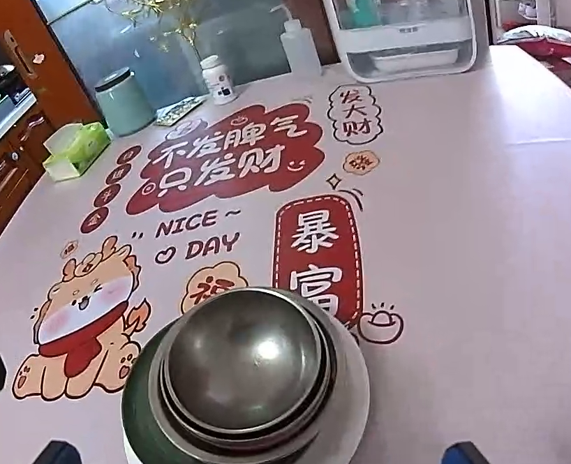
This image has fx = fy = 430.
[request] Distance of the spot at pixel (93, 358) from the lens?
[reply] 0.444 m
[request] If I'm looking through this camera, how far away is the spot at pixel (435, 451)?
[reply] 0.279 m
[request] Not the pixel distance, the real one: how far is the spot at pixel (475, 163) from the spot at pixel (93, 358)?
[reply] 0.533 m
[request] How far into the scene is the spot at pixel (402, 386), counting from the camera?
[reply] 0.328 m
